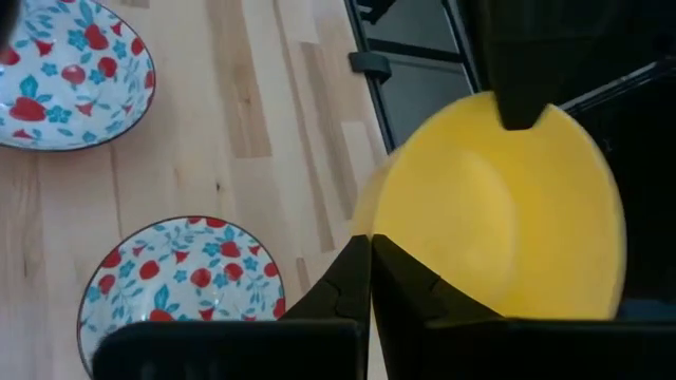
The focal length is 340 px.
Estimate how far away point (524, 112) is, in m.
0.121
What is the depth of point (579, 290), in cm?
15.0
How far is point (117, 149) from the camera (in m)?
0.270
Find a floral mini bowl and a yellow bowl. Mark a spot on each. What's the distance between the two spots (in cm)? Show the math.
Floral mini bowl: pixel (188, 270), depth ≈ 25.9 cm
Yellow bowl: pixel (491, 198), depth ≈ 16.6 cm
Difference across the image ≈ 19.7 cm
Depth difference = 25.9 − 16.6 = 9.3 cm
Total distance = √(difference across the image² + depth difference²) = √(19.7² + 9.3²) = 21.8 cm
